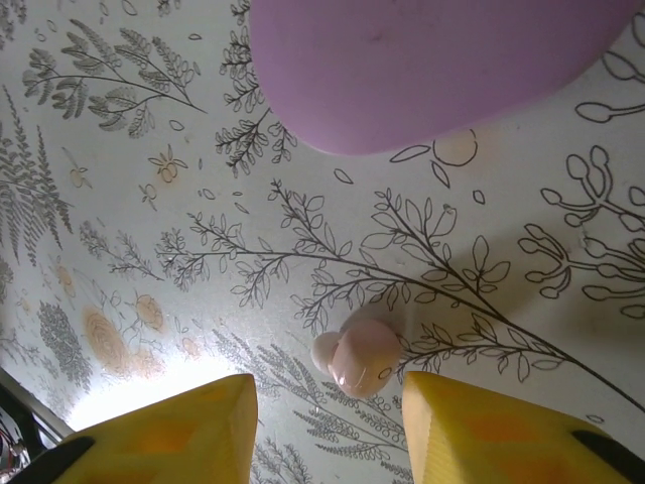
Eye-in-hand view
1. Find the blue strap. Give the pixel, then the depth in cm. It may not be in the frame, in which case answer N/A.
N/A
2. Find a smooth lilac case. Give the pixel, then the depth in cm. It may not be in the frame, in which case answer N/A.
433,61, 5.2 centimeters
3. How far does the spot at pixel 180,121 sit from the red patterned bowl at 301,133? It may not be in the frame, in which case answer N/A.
N/A
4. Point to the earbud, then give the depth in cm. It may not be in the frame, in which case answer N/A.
361,359, 10.0 centimeters
